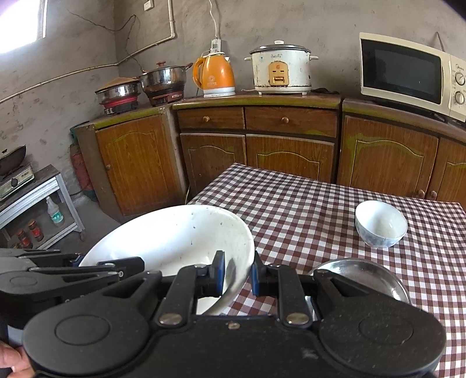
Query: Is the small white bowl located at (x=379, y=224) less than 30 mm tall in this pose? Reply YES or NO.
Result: NO
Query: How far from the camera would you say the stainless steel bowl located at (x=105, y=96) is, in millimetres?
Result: around 1057 mm
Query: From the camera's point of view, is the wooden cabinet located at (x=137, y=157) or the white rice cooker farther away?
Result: the wooden cabinet
